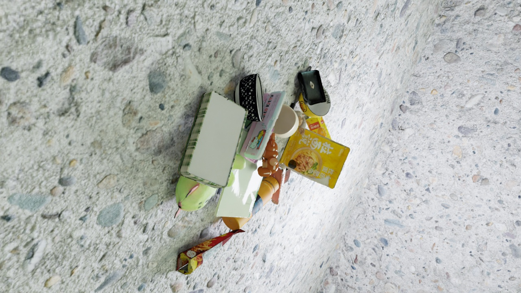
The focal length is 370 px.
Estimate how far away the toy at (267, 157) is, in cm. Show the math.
Endpoints: (274, 134), (260, 176)
Actual size ≈ 13.2 cm
Size in the image = sqrt((274 - 260)^2 + (176 - 134)^2) = 44 px
Distance = focal length * actual size / size in the image = 370 * 13.2 / 44 = 111.0 cm
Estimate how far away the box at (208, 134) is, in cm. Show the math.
Endpoints: (227, 98), (200, 183)
Actual size ≈ 20.2 cm
Size in the image = sqrt((227 - 200)^2 + (183 - 98)^2) = 89 px
Distance = focal length * actual size / size in the image = 370 * 20.2 / 89 = 84.0 cm
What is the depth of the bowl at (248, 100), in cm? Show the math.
Endpoints: (249, 74), (251, 121)
Actual size ≈ 11.9 cm
Size in the image = sqrt((251 - 249)^2 + (121 - 74)^2) = 47 px
Distance = focal length * actual size / size in the image = 370 * 11.9 / 47 = 93.7 cm
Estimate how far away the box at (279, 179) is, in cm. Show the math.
Endpoints: (279, 166), (272, 202)
Actual size ≈ 12.9 cm
Size in the image = sqrt((279 - 272)^2 + (202 - 166)^2) = 37 px
Distance = focal length * actual size / size in the image = 370 * 12.9 / 37 = 129.0 cm
